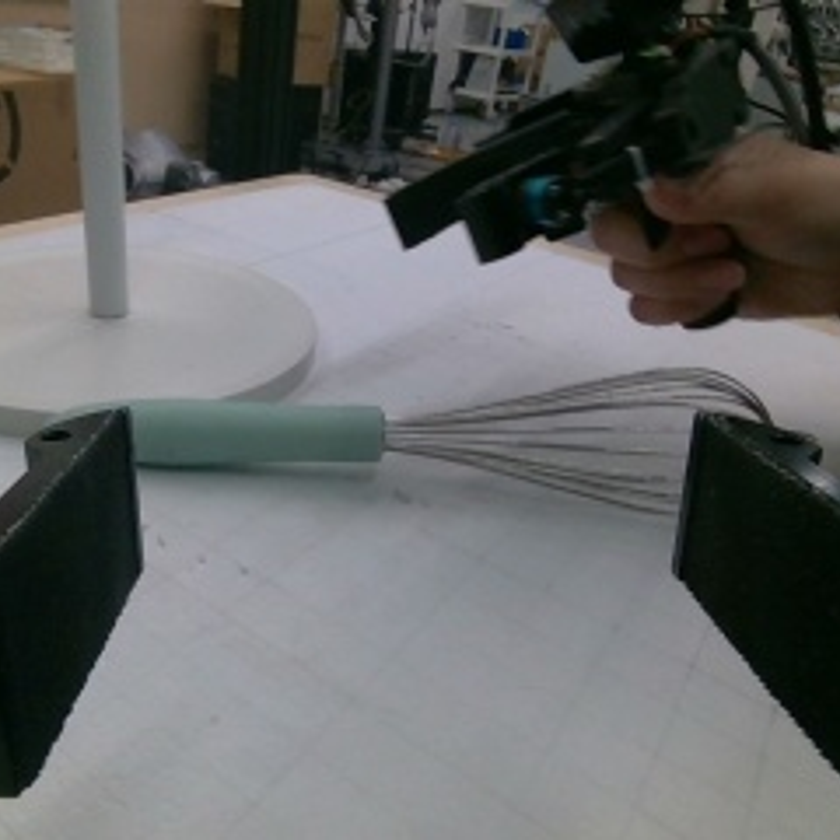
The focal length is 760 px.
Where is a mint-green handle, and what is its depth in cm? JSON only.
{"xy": [194, 432], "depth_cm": 28.1}
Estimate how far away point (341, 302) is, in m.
0.457
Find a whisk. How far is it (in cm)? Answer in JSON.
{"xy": [589, 439], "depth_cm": 34.7}
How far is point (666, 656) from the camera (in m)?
0.233
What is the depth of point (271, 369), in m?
0.348
